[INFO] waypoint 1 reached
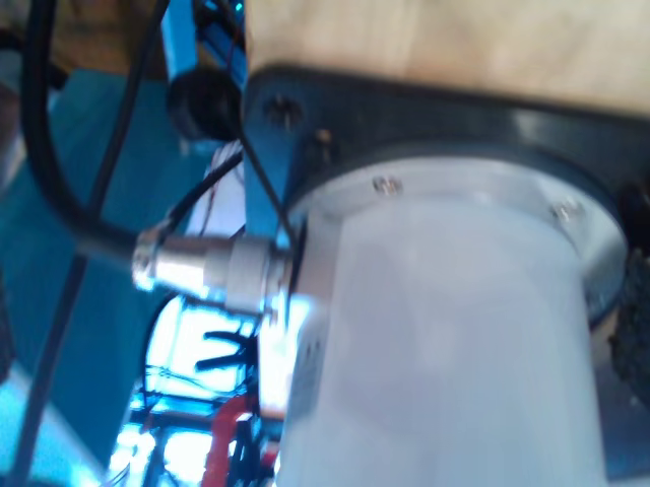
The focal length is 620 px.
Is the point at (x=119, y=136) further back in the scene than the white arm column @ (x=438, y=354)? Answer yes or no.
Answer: yes
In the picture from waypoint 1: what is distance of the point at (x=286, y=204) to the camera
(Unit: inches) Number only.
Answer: 8.1
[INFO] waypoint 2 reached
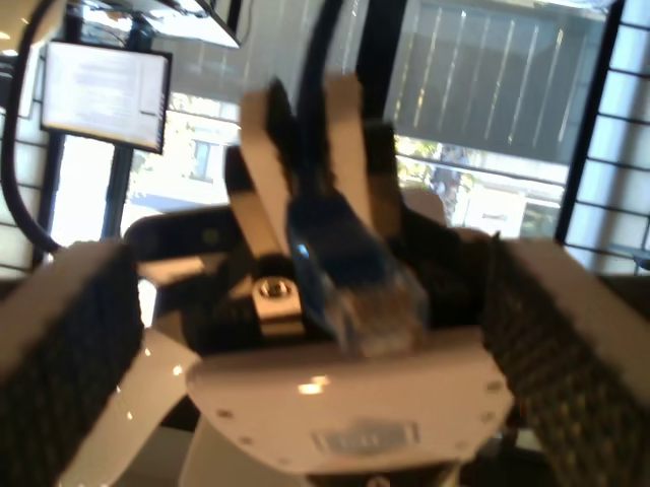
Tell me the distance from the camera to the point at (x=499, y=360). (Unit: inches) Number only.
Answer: 5.3
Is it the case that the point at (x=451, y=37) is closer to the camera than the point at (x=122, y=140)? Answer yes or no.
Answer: no
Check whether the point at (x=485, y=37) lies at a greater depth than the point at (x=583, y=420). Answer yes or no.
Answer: yes
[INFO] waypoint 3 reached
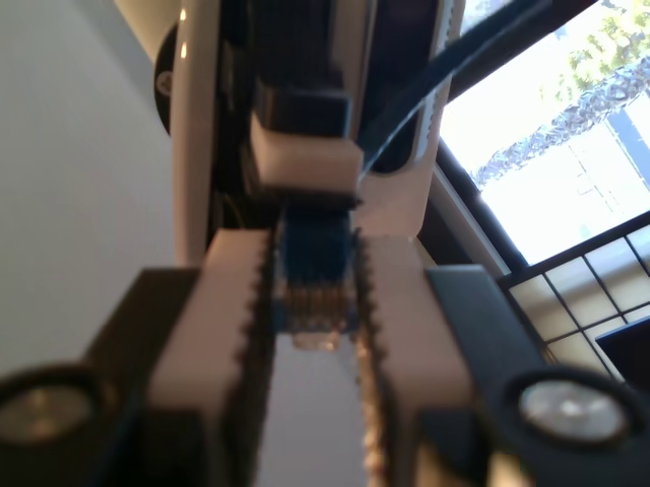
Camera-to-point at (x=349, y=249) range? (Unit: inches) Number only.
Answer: 4.7
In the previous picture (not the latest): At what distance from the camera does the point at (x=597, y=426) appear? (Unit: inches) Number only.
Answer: 3.4
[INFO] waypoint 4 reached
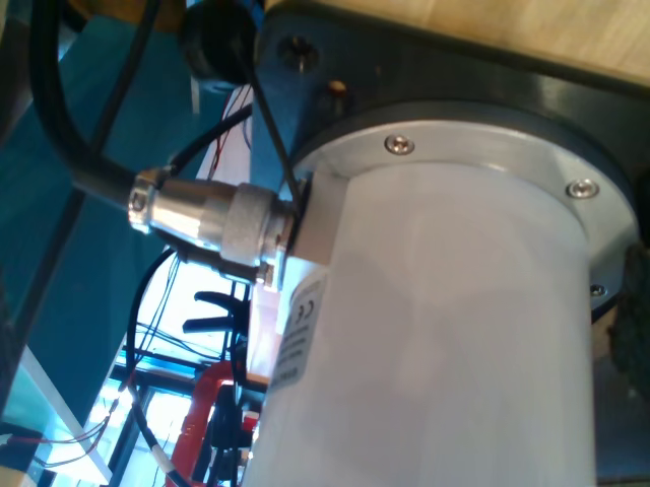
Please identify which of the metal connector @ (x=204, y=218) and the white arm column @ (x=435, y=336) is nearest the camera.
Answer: white arm column
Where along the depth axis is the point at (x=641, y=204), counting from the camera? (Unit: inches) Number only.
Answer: 7.2
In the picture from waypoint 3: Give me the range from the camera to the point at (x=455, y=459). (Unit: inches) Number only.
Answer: 2.8
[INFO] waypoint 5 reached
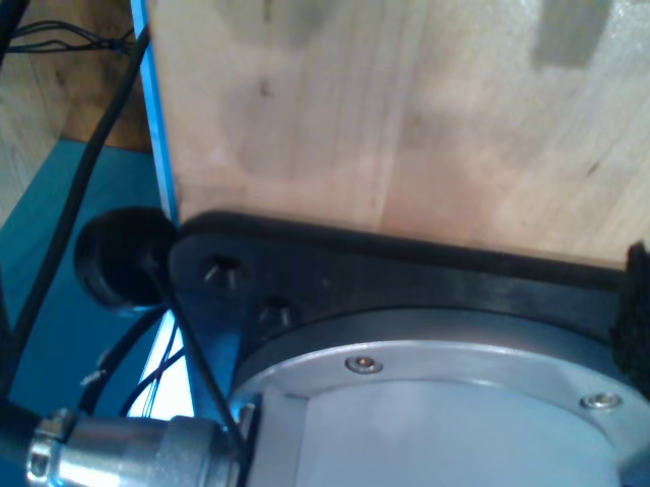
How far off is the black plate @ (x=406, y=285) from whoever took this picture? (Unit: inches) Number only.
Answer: 5.0
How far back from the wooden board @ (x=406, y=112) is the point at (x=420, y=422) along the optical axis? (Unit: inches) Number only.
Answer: 1.1
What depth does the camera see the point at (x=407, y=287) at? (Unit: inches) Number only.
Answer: 5.0
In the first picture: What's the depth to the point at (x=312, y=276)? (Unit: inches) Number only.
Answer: 7.4
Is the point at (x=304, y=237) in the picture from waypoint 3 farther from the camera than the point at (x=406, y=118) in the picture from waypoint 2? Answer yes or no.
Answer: no
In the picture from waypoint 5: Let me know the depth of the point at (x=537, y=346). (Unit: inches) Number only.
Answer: 5.1
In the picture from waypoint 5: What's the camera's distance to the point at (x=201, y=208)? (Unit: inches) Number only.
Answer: 5.0
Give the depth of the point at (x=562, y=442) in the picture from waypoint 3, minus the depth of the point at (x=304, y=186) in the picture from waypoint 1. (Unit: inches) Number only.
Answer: -5.3
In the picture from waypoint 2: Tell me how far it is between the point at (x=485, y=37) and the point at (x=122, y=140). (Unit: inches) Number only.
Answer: 60.3
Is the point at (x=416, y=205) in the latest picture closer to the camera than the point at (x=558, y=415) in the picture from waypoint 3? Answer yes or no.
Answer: no
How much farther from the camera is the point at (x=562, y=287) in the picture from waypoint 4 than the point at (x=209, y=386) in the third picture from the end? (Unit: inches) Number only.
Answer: 3.5
